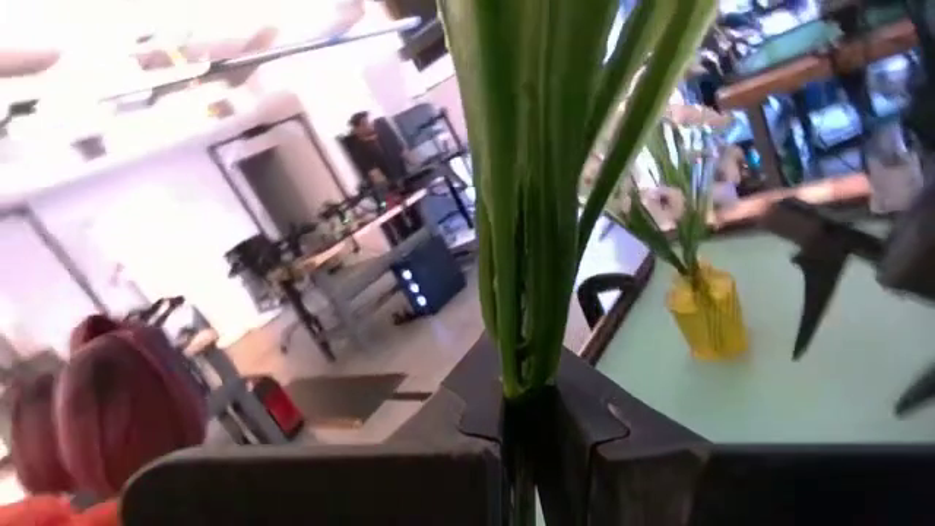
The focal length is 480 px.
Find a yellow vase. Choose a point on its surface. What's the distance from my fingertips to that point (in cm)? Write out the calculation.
Where the fingertips would meet: at (516, 350), depth: about 11.0 cm
Yellow vase: at (703, 304), depth: about 49.3 cm
Ahead = object depth - fingertip depth = 49.3 - 11.0 = 38.3 cm
Right of the fingertips: about 23.2 cm
Down from the fingertips: about 2.0 cm
Straight-line distance = sqrt(ahead^2 + right^2 + down^2) = sqrt(38.3^2 + 23.2^2 + 2.0^2) = 44.8 cm
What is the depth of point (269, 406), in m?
2.924
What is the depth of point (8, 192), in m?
3.033
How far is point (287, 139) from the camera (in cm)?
406.7
